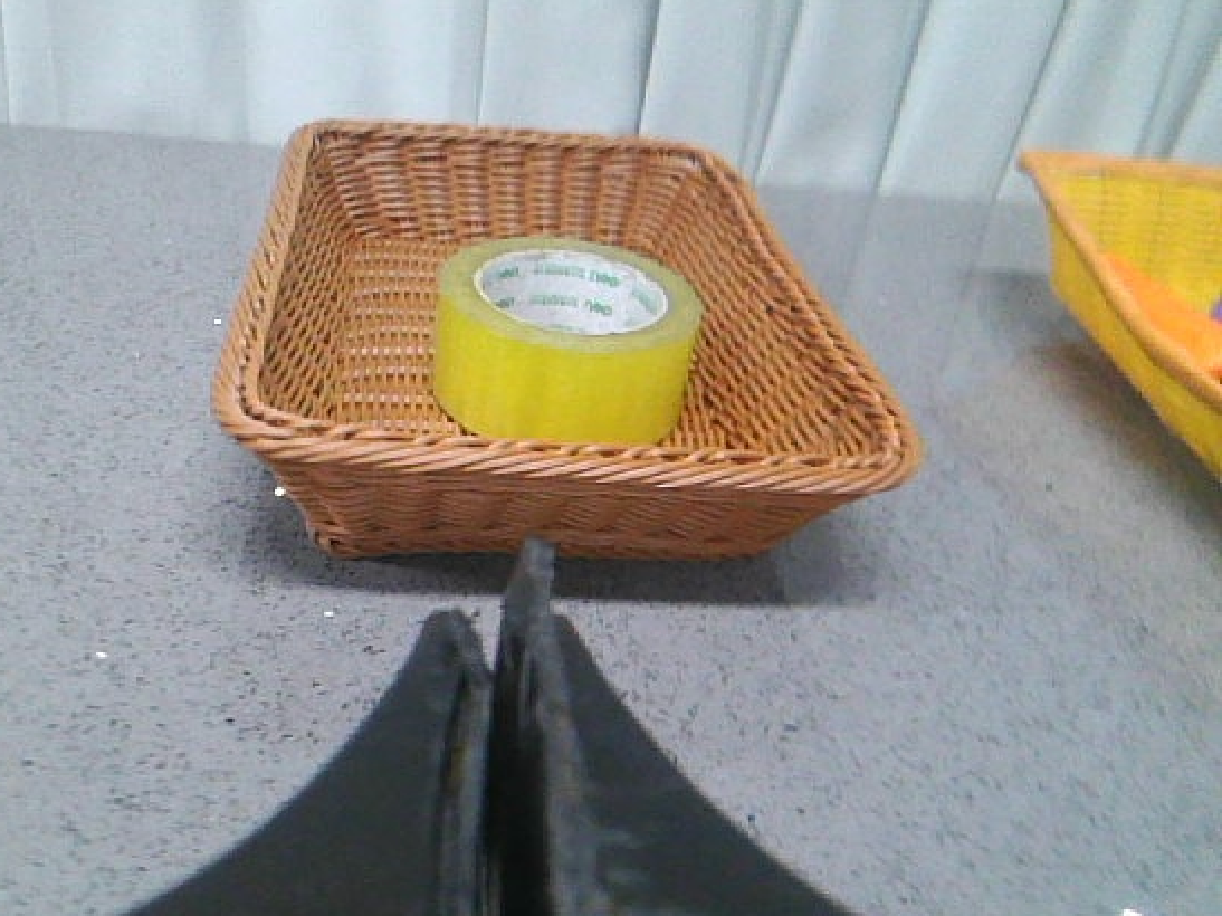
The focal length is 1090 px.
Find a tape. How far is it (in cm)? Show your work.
Position in the image: (564, 334)
Edge pixels: (436, 332), (690, 346)
Apparent size = sqrt((690 - 436)^2 + (346 - 332)^2) = 254 px
Real size ≈ 10.3 cm
Depth = focal length * real size / apparent size = 1090 * 10.3 / 254 = 44.2 cm
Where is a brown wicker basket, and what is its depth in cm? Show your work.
Position in the image: (791, 430)
Edge pixels: (227, 337), (854, 342)
Apparent size = sqrt((854 - 227)^2 + (342 - 337)^2) = 627 px
Real size ≈ 24.3 cm
Depth = focal length * real size / apparent size = 1090 * 24.3 / 627 = 42.2 cm
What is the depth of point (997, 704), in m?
0.365
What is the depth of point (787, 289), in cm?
48.2
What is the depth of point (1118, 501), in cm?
48.2
